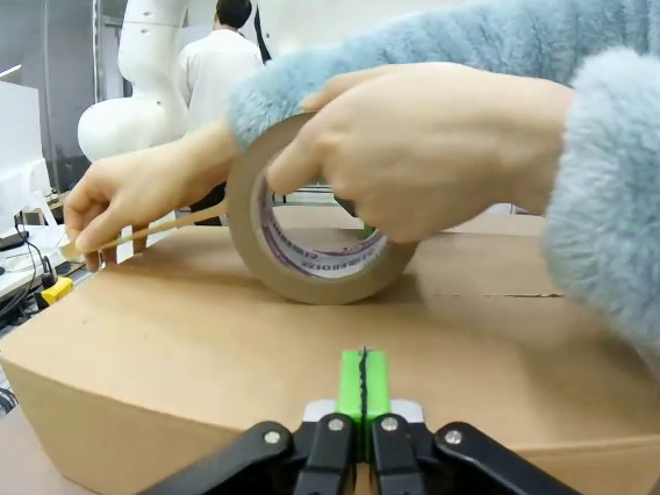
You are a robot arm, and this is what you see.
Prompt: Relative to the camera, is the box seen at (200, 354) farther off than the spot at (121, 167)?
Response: no

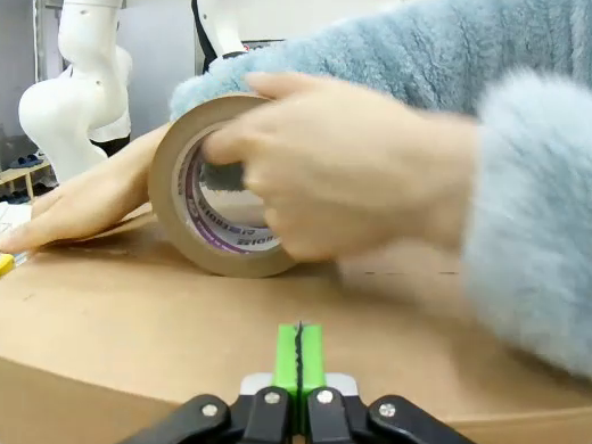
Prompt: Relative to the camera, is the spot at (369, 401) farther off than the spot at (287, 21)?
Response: no

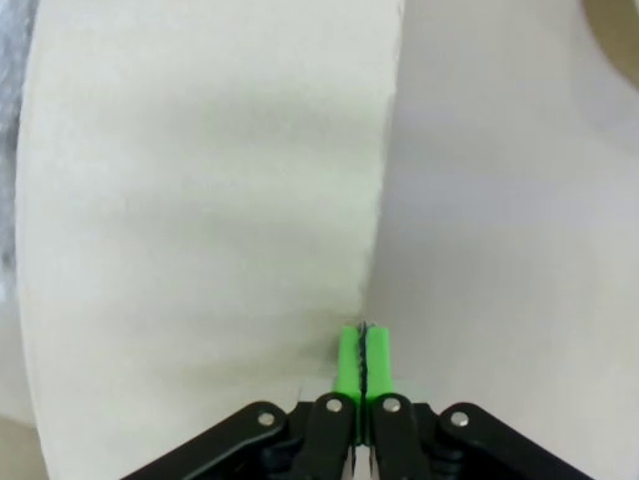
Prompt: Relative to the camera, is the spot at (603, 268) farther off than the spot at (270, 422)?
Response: yes

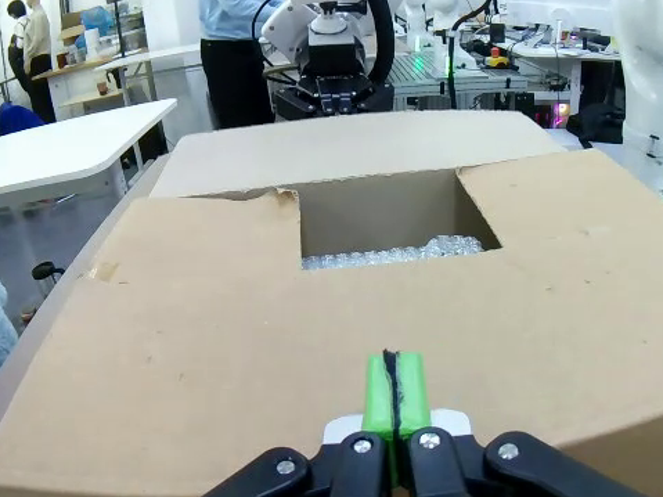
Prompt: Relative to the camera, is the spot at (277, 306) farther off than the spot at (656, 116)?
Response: no

